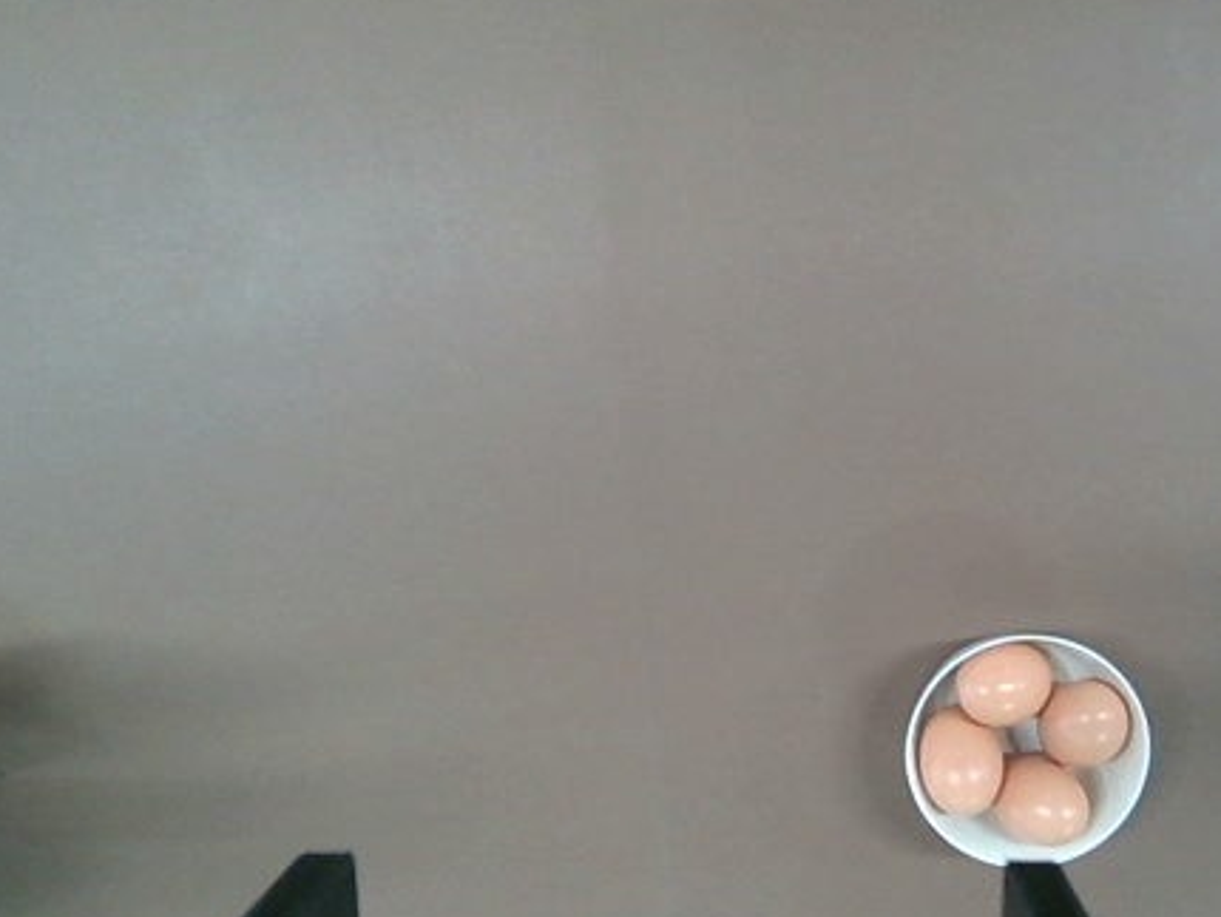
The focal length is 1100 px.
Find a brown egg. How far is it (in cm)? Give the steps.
Location: (1086, 722)
Edge pixels: (1040, 722), (1128, 722)
Size in the image = 1128 - 1040 = 88 px
Real size ≈ 4.2 cm
Depth = focal length × real size / size in the image = 1100 × 4.2 / 88 = 52.5 cm
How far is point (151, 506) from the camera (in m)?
0.577
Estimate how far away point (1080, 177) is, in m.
0.540
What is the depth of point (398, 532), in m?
0.574
